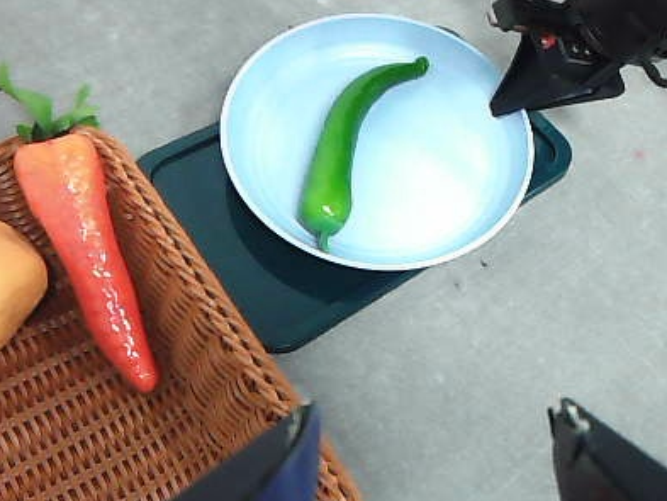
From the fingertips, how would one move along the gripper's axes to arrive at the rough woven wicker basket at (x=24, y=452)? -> Looks like 202 mm left, 144 mm down and 209 mm forward.
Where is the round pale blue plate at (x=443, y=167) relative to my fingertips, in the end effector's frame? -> Measured from the fingertips in the end effector's frame, the round pale blue plate at (x=443, y=167) lies 3 mm right, 46 mm down and 405 mm forward.
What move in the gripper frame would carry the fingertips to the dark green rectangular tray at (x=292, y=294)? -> The fingertips will meet the dark green rectangular tray at (x=292, y=294) after a gripper-frame move of 87 mm left, 102 mm down and 311 mm forward.
